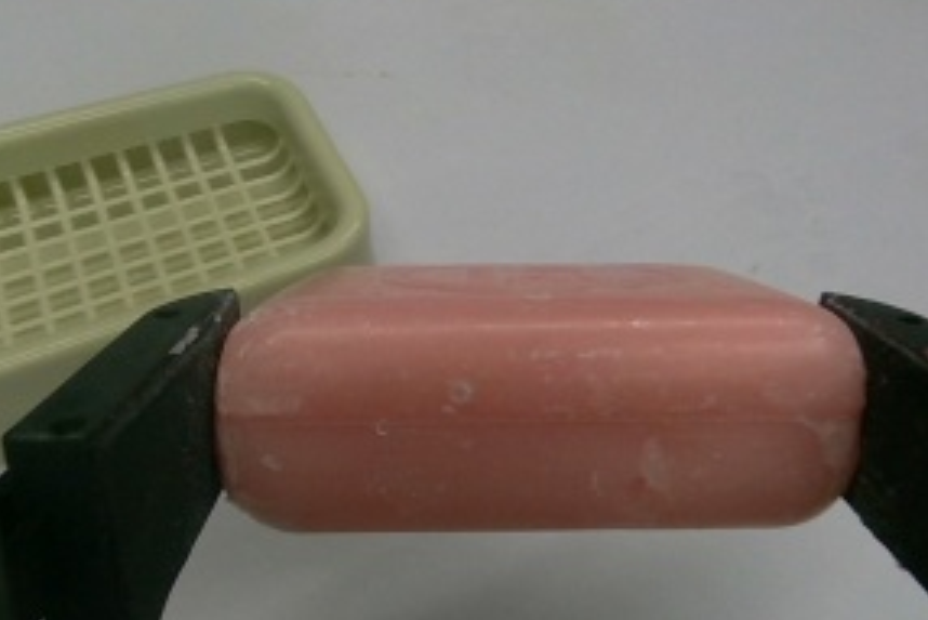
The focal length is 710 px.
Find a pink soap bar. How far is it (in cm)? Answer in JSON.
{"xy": [546, 394], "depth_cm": 7.4}
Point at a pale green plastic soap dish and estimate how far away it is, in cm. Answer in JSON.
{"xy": [40, 225], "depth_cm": 19.7}
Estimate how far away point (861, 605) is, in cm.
16.7
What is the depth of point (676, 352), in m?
0.07
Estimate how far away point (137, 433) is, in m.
0.07
